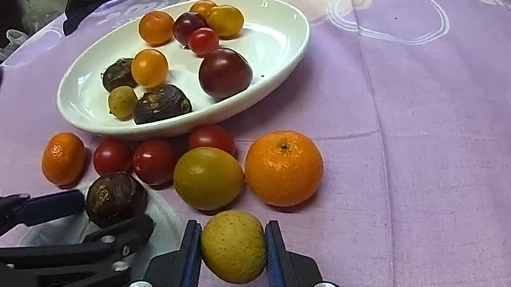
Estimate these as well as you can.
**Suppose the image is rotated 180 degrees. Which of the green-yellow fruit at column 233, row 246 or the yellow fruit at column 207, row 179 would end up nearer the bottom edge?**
The yellow fruit

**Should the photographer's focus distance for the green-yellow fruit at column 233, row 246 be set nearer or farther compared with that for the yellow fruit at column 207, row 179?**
Nearer

